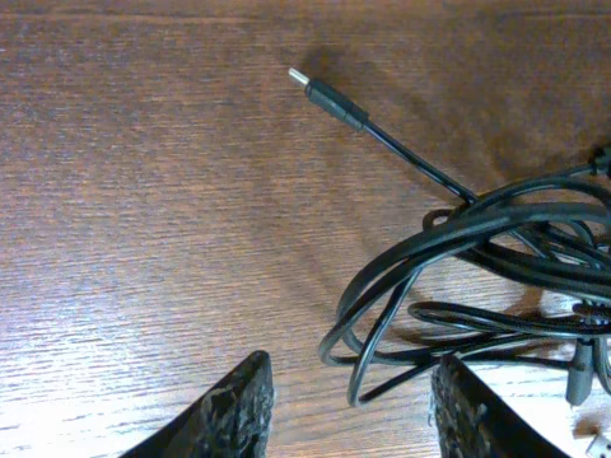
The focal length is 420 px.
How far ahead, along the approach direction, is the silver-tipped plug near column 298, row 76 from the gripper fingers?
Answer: About 74 millimeters.
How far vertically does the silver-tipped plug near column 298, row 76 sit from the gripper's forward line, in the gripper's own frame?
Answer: 57 millimeters up.
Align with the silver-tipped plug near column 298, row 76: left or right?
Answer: Left.
